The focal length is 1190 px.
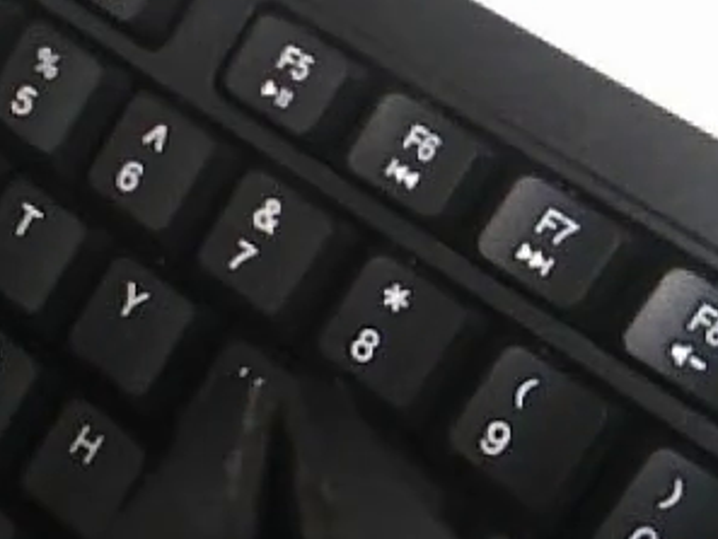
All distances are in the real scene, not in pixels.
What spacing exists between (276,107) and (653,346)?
0.053 meters

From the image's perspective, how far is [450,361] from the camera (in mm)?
143

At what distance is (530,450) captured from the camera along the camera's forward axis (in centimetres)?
14.1

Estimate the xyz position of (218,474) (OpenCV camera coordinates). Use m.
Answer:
(-0.011, 0.016, 0.094)

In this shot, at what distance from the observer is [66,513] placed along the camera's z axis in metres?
0.156

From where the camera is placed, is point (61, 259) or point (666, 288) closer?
point (666, 288)

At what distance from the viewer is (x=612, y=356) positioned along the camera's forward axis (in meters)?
0.141

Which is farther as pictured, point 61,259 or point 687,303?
point 61,259

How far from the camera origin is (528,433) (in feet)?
0.461

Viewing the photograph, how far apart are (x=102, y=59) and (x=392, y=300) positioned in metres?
0.052

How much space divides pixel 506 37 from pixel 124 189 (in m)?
0.053

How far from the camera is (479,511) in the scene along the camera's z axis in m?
0.143

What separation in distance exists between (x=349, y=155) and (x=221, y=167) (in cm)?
1.7

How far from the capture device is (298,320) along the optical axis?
14.9cm

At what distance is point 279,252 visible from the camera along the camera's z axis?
0.488ft

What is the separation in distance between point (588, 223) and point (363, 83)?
0.106 ft

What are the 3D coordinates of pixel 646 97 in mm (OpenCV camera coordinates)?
(33, -20, 141)

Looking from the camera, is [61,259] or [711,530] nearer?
[711,530]

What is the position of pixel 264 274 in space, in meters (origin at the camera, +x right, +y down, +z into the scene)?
(-0.012, 0.001, 0.149)

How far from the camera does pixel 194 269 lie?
0.505ft
